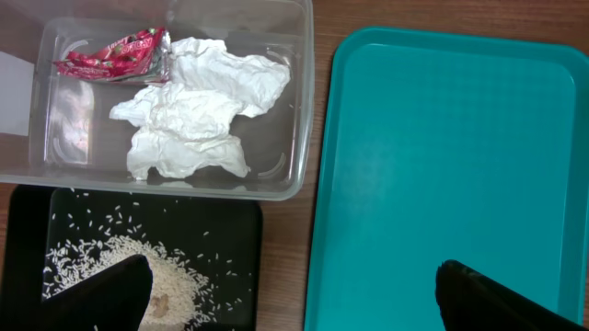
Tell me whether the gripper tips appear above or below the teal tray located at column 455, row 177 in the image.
below
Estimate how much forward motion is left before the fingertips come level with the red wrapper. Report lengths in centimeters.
26.4 cm
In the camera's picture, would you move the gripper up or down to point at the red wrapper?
up
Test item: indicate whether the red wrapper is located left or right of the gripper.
left
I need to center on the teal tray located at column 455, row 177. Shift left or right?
right
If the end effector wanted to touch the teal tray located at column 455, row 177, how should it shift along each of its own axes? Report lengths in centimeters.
18.7 cm to the right; 9.3 cm down; 23.7 cm forward
